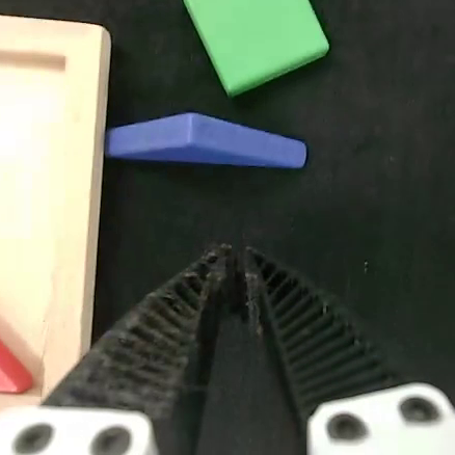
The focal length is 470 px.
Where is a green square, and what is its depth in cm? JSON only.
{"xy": [252, 24], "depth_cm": 15.0}
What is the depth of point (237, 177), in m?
0.16
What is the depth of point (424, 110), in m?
0.16
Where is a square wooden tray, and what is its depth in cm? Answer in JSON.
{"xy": [85, 164], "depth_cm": 14.6}
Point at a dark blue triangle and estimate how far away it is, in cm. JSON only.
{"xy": [204, 142], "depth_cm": 12.6}
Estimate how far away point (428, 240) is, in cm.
16.2
